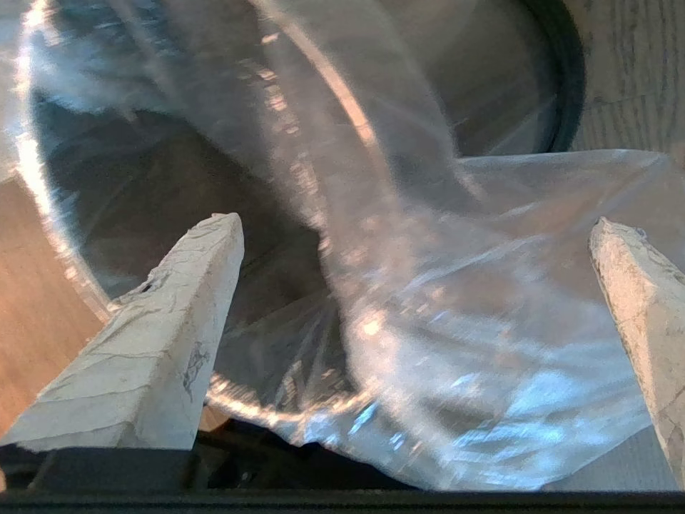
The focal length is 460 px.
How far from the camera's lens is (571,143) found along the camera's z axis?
0.382 meters

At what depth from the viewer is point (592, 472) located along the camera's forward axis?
53.0cm

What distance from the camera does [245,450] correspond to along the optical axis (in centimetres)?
53.9

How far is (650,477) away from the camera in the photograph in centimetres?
49.1

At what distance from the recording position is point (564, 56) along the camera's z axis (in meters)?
0.359

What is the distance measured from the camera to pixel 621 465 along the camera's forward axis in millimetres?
507

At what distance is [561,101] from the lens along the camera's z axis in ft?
1.229

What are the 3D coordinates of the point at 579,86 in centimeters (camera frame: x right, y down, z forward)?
(19.4, -14.0, 36.3)

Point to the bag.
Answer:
(464, 315)

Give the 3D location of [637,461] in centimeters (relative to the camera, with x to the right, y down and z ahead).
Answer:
(33.5, 23.3, 49.3)

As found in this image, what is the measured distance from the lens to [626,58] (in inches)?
13.40
